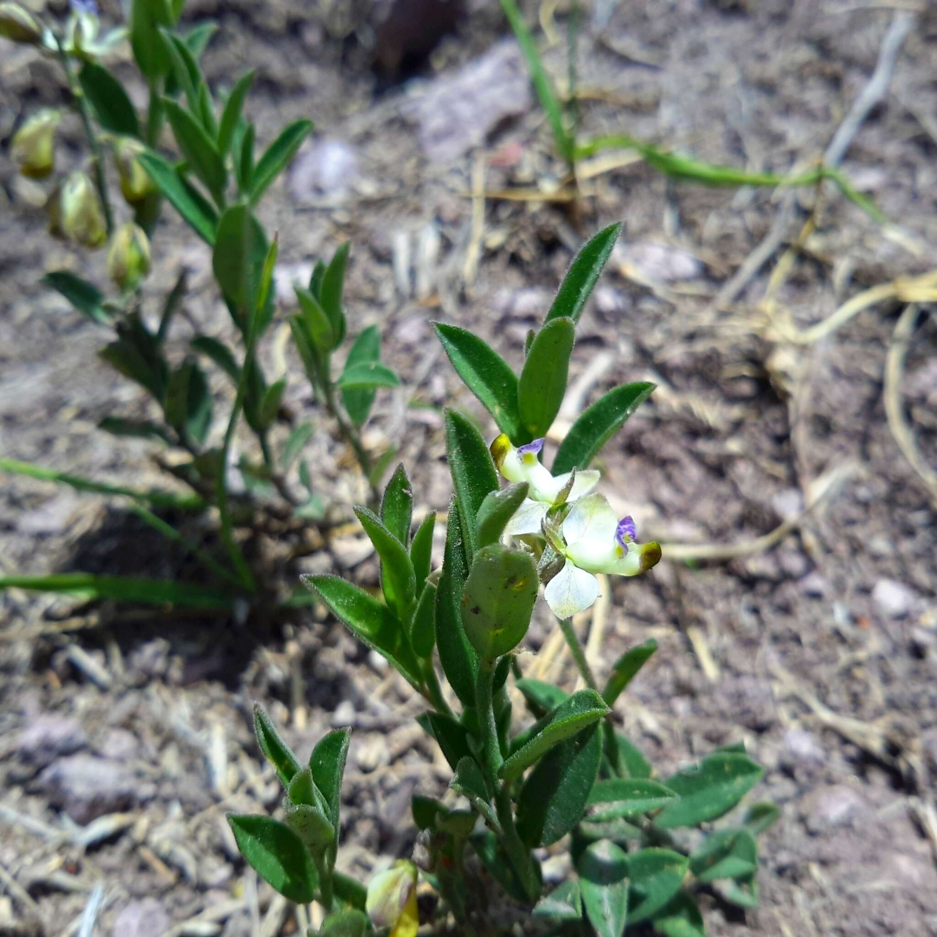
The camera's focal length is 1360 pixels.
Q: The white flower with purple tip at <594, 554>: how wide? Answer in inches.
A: about 0.4 in
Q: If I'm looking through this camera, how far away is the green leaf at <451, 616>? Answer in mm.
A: about 133 mm
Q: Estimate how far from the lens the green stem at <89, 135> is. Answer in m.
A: about 0.172 m
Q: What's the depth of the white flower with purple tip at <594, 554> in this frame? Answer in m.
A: about 0.124 m
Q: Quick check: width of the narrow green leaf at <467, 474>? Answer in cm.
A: about 0.4 cm
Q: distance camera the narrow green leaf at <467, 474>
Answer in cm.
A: about 12.8 cm
